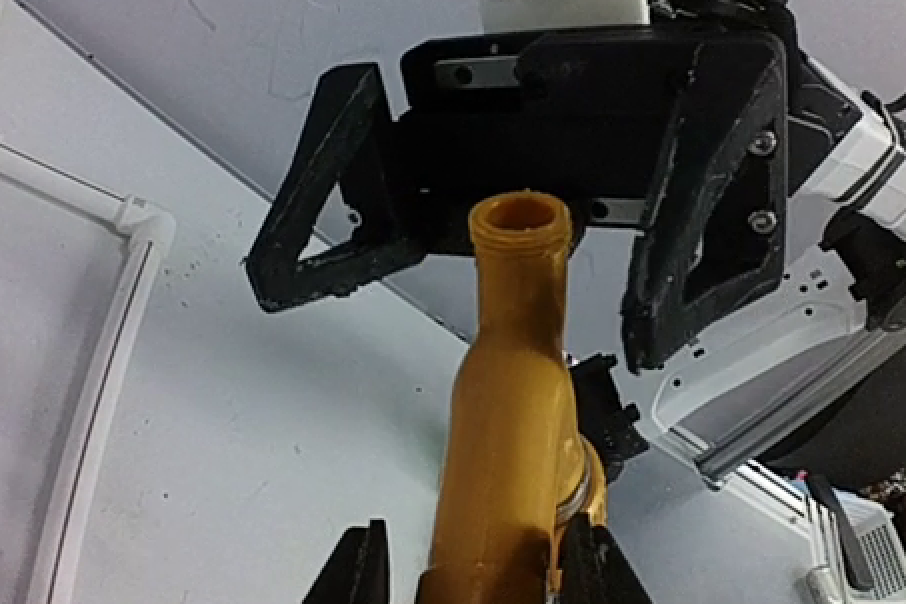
Query: how far to the yellow-orange faucet from the fingertips
Result: I'd put it at 13 mm.
